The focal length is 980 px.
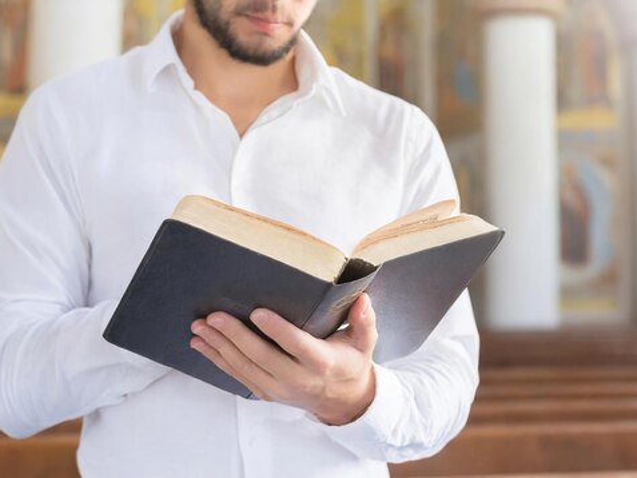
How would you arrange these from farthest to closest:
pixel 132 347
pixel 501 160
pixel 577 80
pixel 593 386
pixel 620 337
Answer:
pixel 577 80 > pixel 501 160 > pixel 620 337 > pixel 593 386 > pixel 132 347

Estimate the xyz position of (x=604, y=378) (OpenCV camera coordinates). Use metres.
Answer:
(1.72, 0.84, 5.82)

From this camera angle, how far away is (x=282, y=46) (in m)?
1.65

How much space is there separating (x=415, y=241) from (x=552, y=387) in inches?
165

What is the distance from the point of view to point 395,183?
5.45ft

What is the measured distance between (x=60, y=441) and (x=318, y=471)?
5.46 feet

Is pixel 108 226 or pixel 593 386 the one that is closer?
pixel 108 226

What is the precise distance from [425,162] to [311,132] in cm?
20

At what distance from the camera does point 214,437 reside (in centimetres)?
152

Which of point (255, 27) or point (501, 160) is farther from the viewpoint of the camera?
point (501, 160)

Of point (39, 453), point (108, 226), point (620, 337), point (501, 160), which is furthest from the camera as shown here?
point (501, 160)

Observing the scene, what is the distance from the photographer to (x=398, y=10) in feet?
47.4

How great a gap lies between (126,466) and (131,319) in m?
0.38

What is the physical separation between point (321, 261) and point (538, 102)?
10407 millimetres

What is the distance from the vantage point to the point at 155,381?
154cm

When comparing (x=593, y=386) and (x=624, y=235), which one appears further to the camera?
(x=624, y=235)

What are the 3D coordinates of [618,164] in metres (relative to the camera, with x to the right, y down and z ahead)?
(4.10, -1.01, 13.21)

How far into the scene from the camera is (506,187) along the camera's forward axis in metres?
11.2

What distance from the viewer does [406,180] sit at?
1701mm

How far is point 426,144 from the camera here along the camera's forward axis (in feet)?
5.66

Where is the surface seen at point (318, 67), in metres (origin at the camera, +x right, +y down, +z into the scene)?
(0.00, -0.30, 1.72)

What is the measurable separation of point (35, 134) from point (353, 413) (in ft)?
2.26

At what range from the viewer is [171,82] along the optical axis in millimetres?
1721
